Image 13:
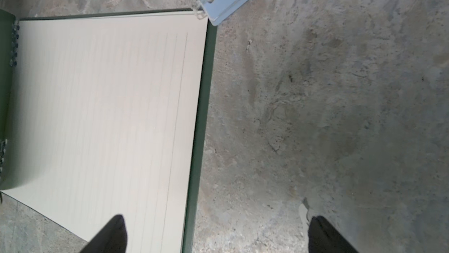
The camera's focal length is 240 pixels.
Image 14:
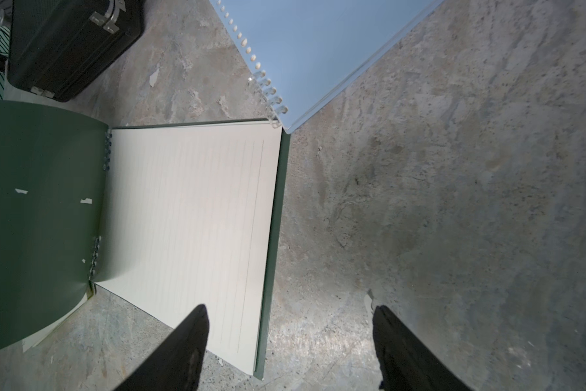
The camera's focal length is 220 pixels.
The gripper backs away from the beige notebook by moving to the right.
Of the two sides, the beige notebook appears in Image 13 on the left.
